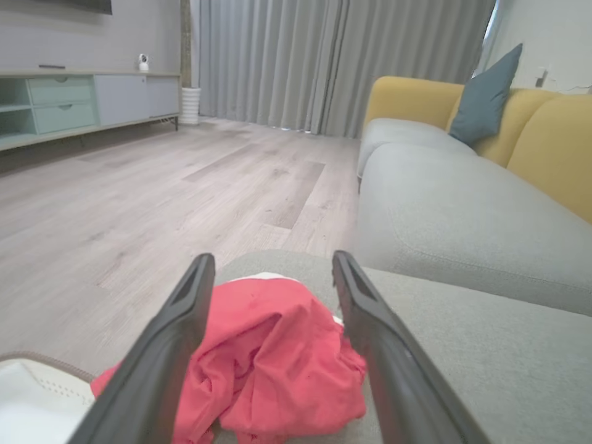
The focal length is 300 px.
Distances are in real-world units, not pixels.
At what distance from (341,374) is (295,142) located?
2.963 metres

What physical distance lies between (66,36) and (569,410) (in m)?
2.828

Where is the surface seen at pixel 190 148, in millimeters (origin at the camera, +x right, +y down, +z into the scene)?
(-836, -587, 2361)

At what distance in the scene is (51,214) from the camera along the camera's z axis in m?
1.153

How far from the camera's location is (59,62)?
190.3cm

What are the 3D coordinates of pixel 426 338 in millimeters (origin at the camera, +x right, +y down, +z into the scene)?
(131, 118, 306)

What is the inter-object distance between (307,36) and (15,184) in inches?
122.15

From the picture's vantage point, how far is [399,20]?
316.4 centimetres

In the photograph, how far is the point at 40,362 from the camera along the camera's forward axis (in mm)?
438

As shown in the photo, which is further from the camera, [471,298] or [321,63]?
[321,63]

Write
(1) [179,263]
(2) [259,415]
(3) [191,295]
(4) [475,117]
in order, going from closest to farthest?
(3) [191,295] → (2) [259,415] → (1) [179,263] → (4) [475,117]

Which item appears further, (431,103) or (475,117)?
(431,103)

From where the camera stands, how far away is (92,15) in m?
2.075

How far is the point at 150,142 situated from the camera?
2363 millimetres

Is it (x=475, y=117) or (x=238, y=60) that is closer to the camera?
(x=475, y=117)

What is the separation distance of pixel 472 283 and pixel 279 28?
11.941 ft

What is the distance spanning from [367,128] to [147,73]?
1.788 m

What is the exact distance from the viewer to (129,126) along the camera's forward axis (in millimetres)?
2743

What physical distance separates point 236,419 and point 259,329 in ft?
0.185

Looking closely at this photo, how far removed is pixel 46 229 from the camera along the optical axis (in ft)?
3.442

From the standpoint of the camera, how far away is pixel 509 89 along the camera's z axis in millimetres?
1606

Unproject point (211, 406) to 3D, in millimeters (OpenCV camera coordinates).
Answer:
(-54, 119, 184)

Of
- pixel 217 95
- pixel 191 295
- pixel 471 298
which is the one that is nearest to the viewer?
pixel 191 295
